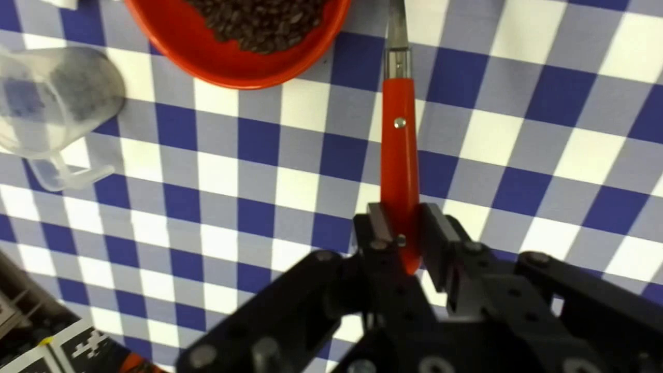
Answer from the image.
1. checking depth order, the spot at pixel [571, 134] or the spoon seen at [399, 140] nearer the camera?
spoon seen at [399, 140]
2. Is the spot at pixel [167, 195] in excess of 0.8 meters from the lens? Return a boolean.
False
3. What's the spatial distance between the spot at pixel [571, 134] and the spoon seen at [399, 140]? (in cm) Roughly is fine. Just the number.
23
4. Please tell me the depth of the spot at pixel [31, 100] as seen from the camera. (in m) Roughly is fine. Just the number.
0.29
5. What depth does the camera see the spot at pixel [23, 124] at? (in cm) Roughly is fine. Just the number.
30
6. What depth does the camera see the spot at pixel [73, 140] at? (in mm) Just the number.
305
